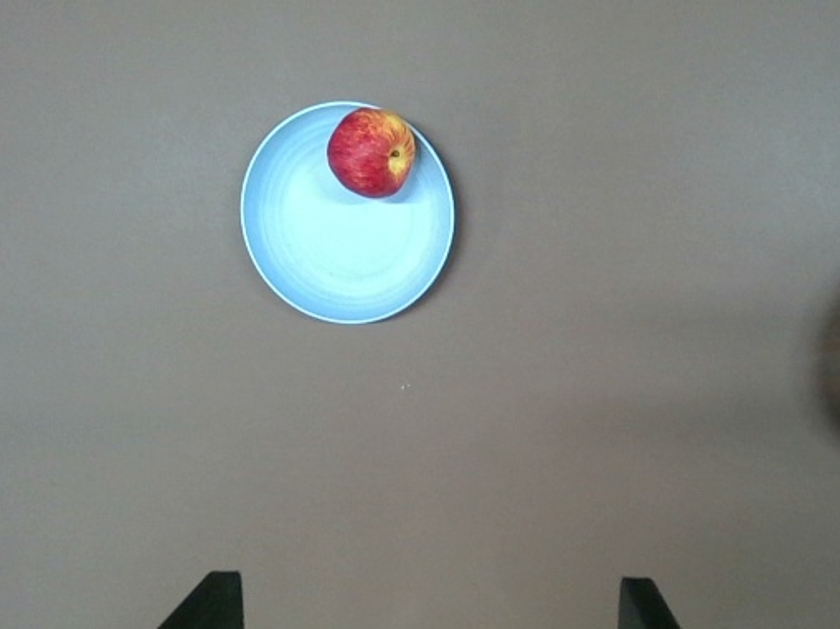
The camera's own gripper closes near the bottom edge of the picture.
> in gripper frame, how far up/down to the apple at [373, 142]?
It's 219mm up.
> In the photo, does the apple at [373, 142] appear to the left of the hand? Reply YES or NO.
YES
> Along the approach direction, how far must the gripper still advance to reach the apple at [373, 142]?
Around 386mm forward.
